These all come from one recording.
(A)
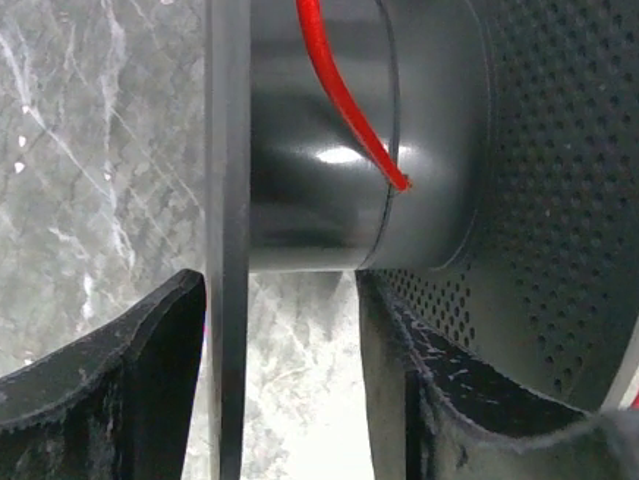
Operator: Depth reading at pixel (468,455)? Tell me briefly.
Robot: 62 mm from the camera.
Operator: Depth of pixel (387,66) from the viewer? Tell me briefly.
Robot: Estimated at 148 mm.
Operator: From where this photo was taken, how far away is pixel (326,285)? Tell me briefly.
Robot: Around 286 mm.
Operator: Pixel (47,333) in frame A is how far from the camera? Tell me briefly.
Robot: 264 mm, roughly.
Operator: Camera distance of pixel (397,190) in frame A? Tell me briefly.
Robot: 150 mm.
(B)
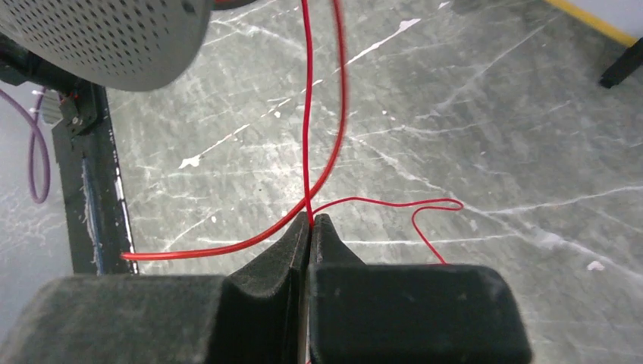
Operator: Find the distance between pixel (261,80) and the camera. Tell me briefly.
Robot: Somewhere near 387 mm.
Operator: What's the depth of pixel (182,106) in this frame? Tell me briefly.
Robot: Pixel (182,106) sits about 432 mm away.
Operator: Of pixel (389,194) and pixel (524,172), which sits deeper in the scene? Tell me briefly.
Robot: Looks like pixel (389,194).
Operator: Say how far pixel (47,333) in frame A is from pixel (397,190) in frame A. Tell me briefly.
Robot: Approximately 182 mm.
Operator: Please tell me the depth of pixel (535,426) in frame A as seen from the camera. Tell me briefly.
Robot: 67 mm, roughly.
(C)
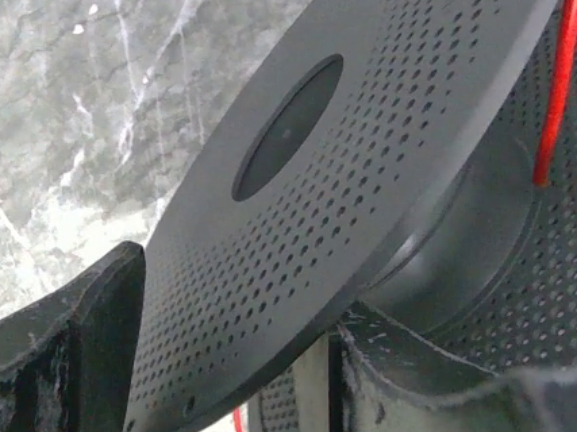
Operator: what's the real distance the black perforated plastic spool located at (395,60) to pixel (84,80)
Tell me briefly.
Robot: approx 166 mm
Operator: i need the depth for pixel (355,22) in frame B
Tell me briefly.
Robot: 350 mm or so.
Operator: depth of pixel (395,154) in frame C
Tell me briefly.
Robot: It's roughly 109 mm from the lens.
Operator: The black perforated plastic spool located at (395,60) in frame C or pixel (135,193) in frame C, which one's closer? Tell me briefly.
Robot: The black perforated plastic spool located at (395,60) in frame C is closest.
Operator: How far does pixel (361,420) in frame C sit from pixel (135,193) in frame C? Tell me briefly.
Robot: About 215 mm.
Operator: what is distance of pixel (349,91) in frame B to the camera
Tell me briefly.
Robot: The camera is 340 mm from pixel (349,91) in frame B.
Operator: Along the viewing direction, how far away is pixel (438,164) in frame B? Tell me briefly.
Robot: Pixel (438,164) in frame B sits about 296 mm away.
